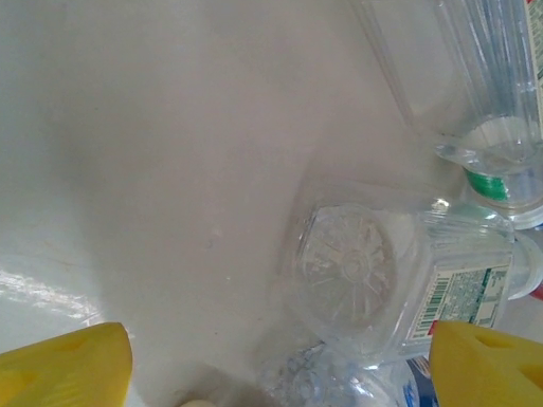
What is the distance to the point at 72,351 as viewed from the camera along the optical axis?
0.256 feet

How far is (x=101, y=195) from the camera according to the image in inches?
4.98

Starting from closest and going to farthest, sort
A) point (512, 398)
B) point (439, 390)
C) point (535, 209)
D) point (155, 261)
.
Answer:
point (512, 398) → point (439, 390) → point (155, 261) → point (535, 209)

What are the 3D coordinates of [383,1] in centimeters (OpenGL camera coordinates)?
(4.5, 8.0, -16.2)

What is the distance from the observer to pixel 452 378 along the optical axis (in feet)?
0.277

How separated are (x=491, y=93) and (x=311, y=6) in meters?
0.069

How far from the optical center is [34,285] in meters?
0.125

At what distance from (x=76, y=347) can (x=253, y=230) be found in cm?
9.1

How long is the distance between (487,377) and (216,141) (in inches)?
4.08

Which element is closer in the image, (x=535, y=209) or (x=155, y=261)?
(x=155, y=261)

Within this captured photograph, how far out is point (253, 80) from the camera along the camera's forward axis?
5.58 inches

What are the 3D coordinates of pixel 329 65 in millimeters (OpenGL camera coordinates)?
(22, 53, -157)

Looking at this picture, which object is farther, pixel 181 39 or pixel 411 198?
pixel 411 198

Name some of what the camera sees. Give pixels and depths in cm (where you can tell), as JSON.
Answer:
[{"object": "crumpled bottle", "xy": [346, 401], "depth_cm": 17.1}, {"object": "ribbed clear bottle", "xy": [357, 263]}, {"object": "labelled clear bottle", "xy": [473, 52]}]

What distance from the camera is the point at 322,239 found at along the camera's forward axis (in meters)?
0.167

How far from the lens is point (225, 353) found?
0.180m

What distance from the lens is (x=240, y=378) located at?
7.51 inches

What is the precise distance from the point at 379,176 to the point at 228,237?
0.267 ft
